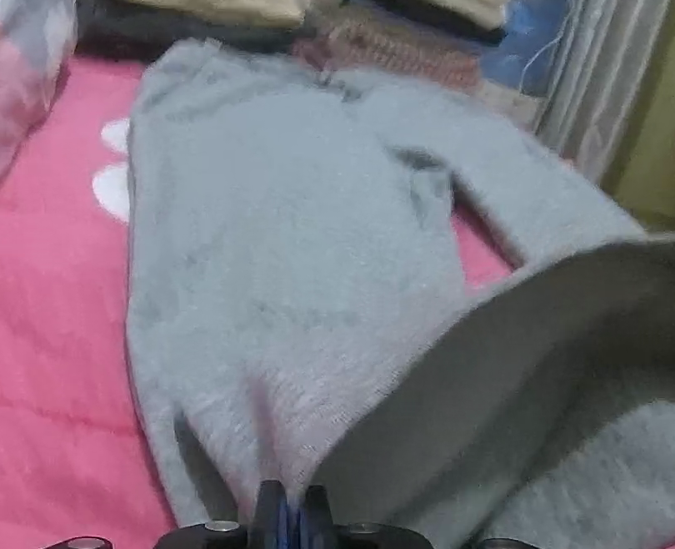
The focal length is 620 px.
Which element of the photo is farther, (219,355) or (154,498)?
(219,355)

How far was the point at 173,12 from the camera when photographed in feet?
2.13

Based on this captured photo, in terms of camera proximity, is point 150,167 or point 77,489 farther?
point 150,167

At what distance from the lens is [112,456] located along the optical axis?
23.1cm

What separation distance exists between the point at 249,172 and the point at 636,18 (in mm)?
1579

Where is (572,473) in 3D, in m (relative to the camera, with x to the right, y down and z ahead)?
(0.079, 0.063, 0.191)

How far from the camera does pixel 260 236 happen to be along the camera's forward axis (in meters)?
0.40

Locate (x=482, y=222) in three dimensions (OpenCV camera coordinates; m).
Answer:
(0.120, -0.045, 0.519)

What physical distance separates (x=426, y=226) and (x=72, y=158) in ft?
0.87

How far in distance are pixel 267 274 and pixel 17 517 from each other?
205 mm

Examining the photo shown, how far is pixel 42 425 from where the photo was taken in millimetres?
232

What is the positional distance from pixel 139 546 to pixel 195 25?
0.60m

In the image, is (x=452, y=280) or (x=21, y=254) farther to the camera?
(x=452, y=280)

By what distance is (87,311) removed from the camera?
0.974 ft

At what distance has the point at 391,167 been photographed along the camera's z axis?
0.54 m

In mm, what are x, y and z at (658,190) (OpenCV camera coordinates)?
(1144, -330, 2041)

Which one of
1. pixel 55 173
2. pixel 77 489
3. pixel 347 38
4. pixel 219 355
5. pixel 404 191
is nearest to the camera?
pixel 77 489

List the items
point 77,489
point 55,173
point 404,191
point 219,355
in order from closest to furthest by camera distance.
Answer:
point 77,489 < point 219,355 < point 55,173 < point 404,191

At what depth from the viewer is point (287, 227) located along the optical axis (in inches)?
16.36

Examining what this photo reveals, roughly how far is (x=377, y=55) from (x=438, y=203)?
36.6 cm

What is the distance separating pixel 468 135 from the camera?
64.2 centimetres

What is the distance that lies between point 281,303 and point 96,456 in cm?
14.3

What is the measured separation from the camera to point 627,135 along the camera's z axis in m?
1.87
